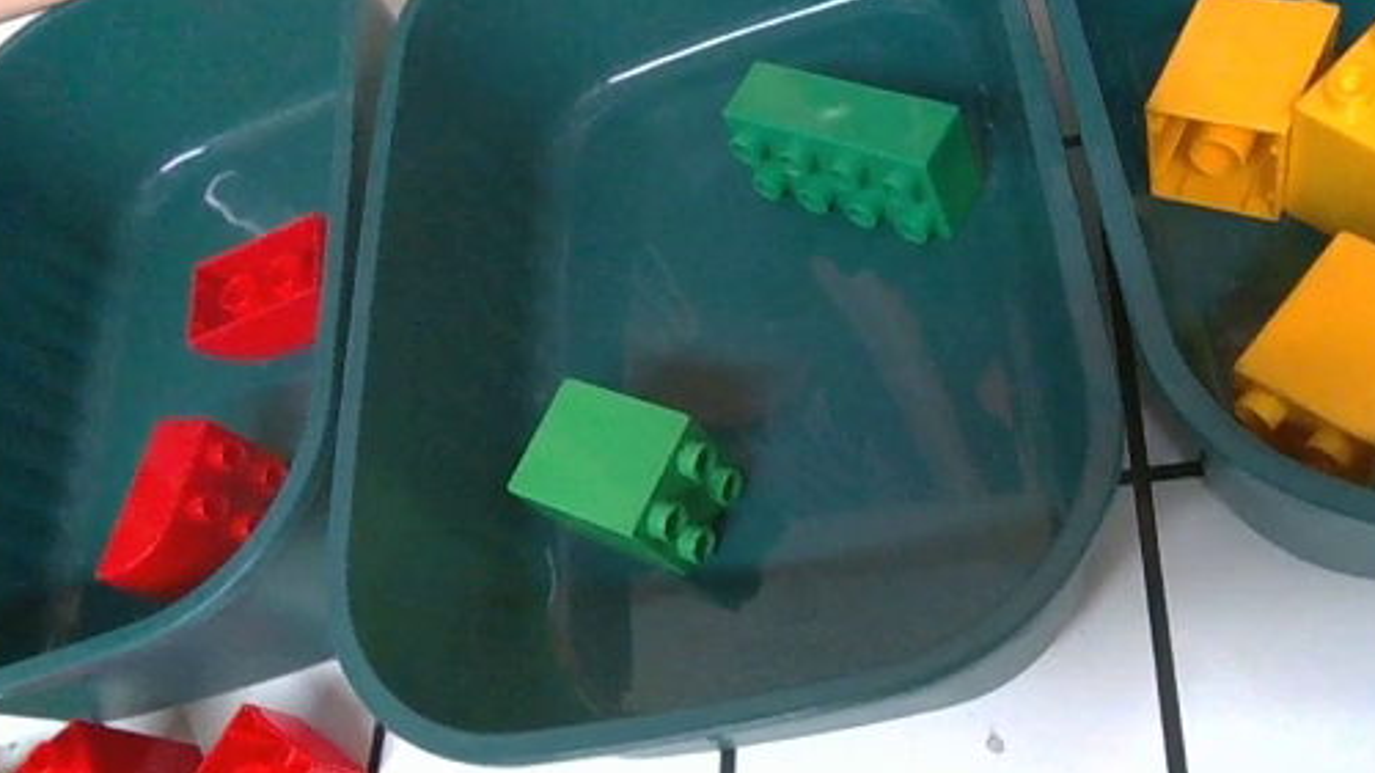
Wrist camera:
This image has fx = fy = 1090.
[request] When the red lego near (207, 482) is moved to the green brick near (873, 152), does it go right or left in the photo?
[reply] right
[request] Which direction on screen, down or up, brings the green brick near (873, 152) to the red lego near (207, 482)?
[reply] down
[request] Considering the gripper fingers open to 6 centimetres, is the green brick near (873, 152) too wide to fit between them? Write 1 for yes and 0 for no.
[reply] 0
